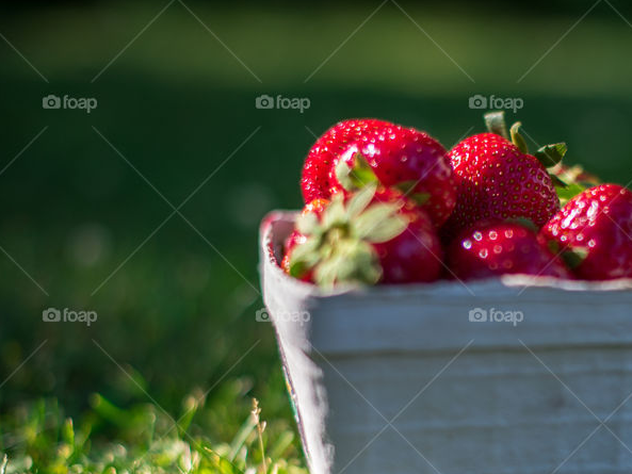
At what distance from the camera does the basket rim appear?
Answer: 34.8cm
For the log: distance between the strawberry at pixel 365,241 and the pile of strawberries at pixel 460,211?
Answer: 5.6cm
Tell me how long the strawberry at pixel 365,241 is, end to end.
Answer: 3.9cm
